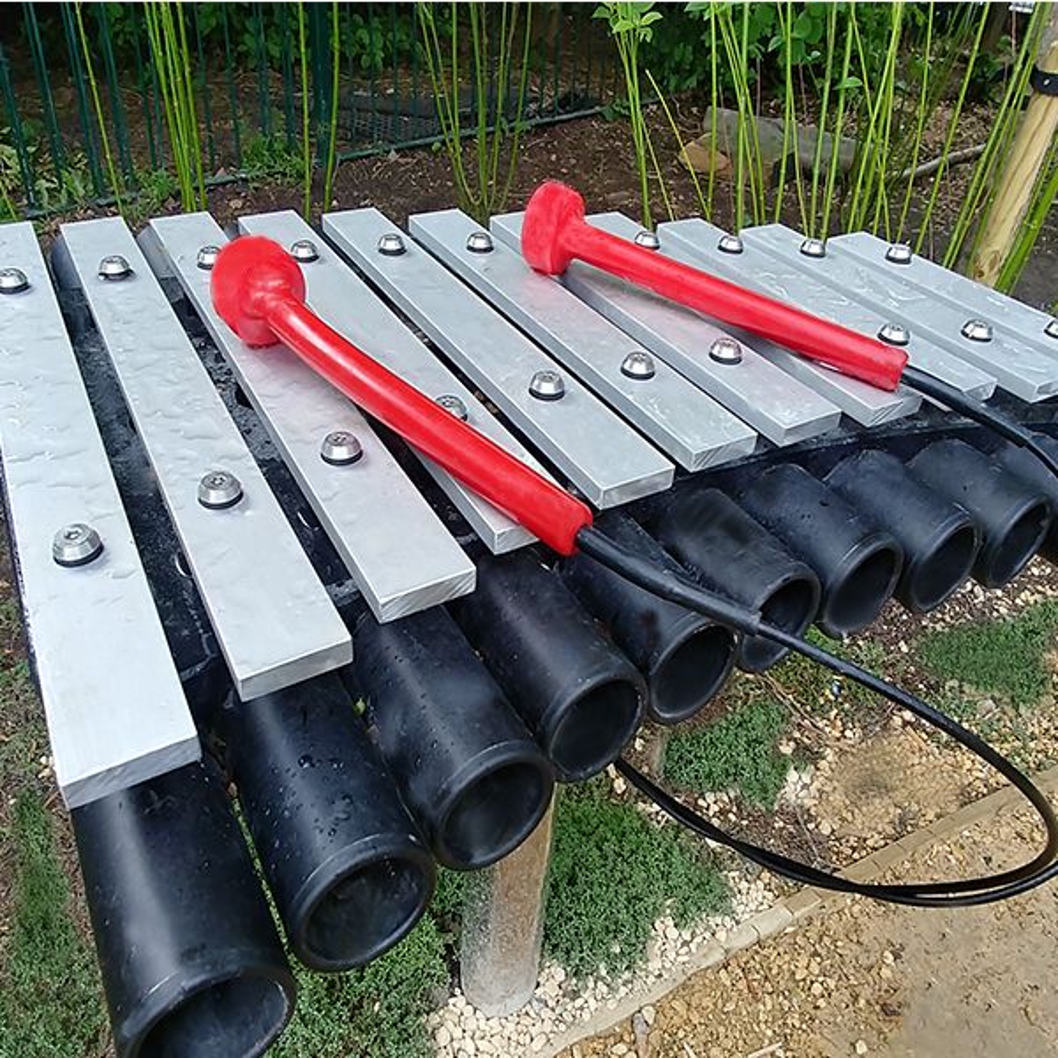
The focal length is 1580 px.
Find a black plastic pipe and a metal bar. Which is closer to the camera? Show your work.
Black plastic pipe: at (325, 822), depth ≈ 80.5 cm
Metal bar: at (203, 468), depth ≈ 92.2 cm
Depths: 80.5 < 92.2
Closer to the camera: black plastic pipe
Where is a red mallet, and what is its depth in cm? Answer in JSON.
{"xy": [699, 290], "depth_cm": 108.1}
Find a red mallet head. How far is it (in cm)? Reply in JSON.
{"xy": [254, 286], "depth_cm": 99.4}
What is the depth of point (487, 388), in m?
1.018
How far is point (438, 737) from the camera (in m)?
0.839
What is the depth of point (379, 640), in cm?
88.4
